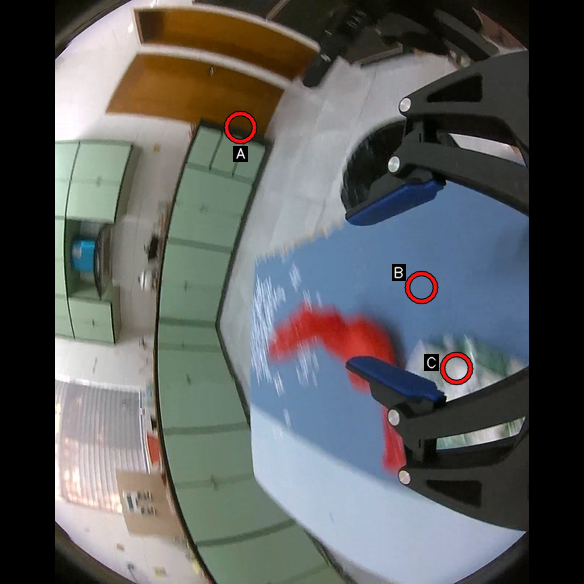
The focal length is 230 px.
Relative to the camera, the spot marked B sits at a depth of 0.19 metres.
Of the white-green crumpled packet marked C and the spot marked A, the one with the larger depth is the spot marked A.
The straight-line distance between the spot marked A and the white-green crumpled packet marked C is 2.87 metres.
